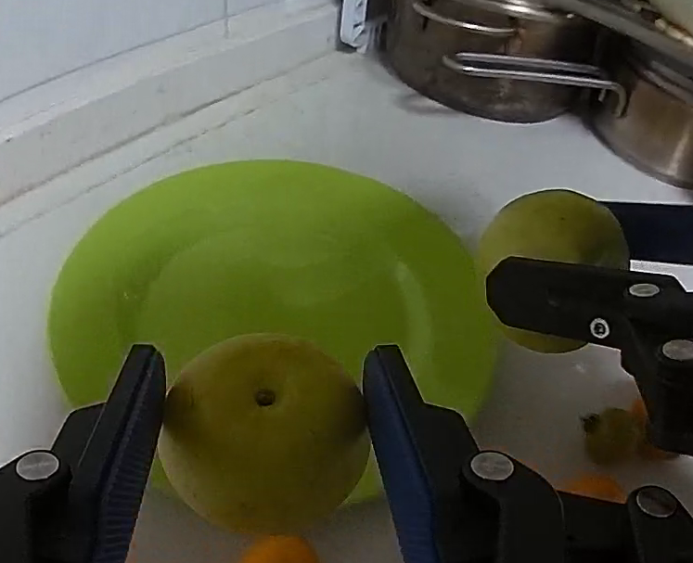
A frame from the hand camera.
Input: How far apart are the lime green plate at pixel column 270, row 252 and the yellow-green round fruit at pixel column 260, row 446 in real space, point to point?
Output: about 9 inches
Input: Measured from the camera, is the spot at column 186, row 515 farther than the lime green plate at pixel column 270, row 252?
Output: no
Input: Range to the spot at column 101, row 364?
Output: about 9 inches
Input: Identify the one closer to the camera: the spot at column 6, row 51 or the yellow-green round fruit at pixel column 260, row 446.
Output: the yellow-green round fruit at pixel column 260, row 446
